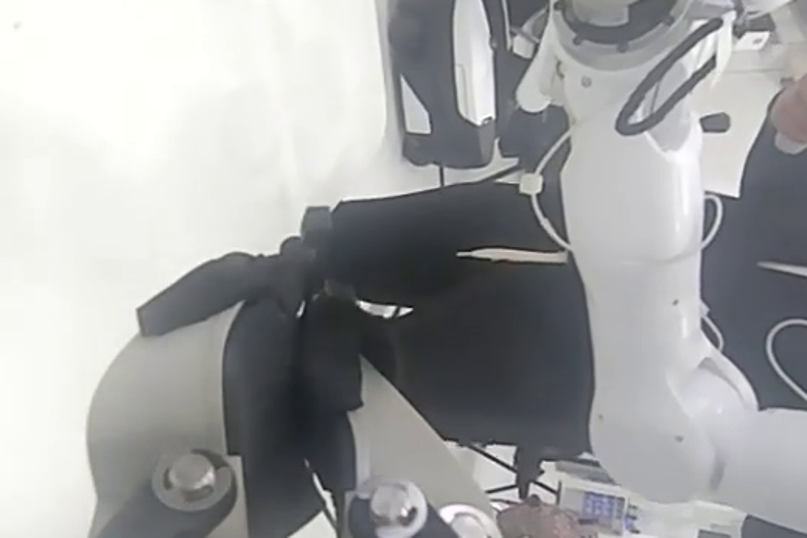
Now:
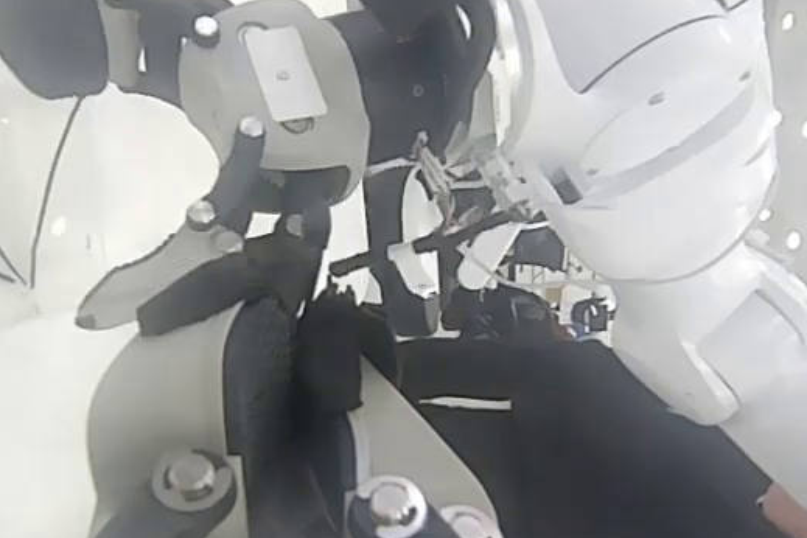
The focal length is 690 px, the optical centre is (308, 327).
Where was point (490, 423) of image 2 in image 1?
[538, 279]
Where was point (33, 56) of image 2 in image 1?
moved
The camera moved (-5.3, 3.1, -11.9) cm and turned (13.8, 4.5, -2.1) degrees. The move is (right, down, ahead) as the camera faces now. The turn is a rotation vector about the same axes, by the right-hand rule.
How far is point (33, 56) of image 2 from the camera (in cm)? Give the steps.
Same point in image 1: it moved, so can't triangulate
Depth ≈ 25.7 cm
